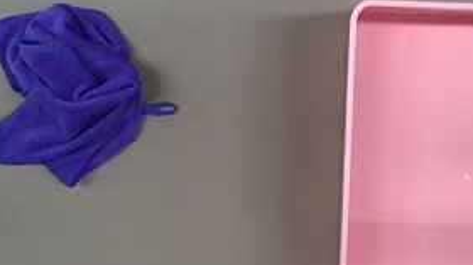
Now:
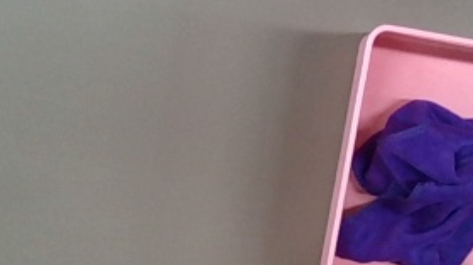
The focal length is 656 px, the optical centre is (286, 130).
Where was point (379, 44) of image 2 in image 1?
[364, 19]
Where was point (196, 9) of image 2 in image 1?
[182, 9]
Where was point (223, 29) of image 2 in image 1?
[212, 25]
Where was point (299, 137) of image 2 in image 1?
[302, 122]
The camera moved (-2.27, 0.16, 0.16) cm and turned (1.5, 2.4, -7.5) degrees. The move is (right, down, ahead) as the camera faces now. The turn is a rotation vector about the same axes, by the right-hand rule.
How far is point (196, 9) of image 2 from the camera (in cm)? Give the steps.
In image 1: (182, 9)
Lens distortion: small
Without the rotation = (182, 9) rotated by (-1.5, -2.4, 7.5) degrees = (170, 12)
Parallax in x = 170 - 196 = -26 px
Pixels from centre = 170 - 286 = -116 px
Depth = (focal length * move right - pixels from centre * move ahead) / parallax = (656 * (-2.27) - (-116) * 0.16) / (-26) = (-1489.12 - (-18.56)) / (-26) = -1470.56 / (-26) = 56.6 cm
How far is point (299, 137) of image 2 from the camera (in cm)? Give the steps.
In image 1: (302, 122)
Lens distortion: small
Without the rotation = (302, 122) rotated by (-1.5, -2.4, 7.5) degrees = (274, 139)
Parallax in x = 274 - 299 = -25 px
Pixels from centre = 274 - 286 = -12 px
Depth = (focal length * move right - pixels from centre * move ahead) / parallax = (656 * (-2.27) - (-12) * 0.16) / (-25) = (-1489.12 - (-1.92)) / (-25) = -1487.2 / (-25) = 59.5 cm
